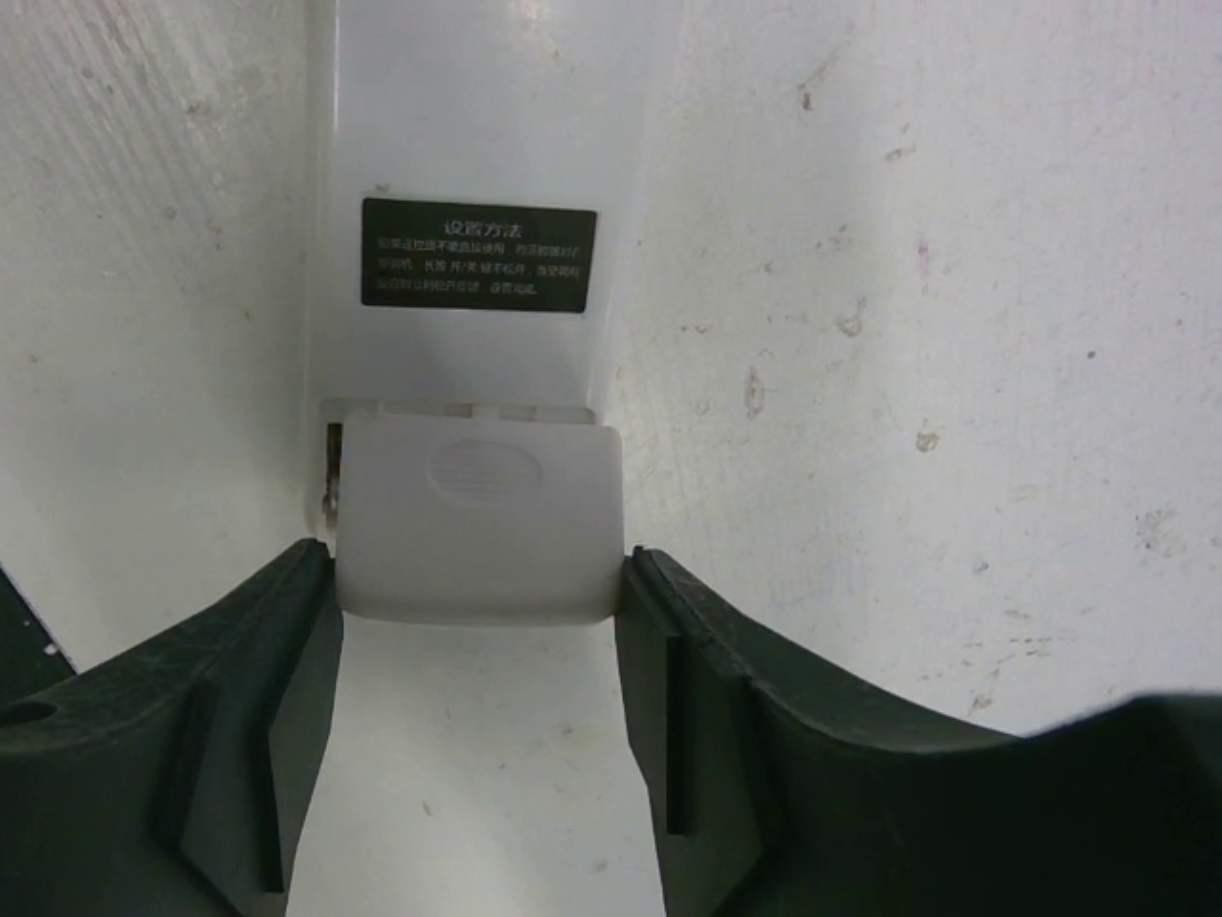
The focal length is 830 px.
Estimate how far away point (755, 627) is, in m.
0.103
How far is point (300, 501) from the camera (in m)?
0.168
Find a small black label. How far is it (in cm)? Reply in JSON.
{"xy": [451, 256], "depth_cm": 13.2}
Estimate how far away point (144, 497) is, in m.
0.163
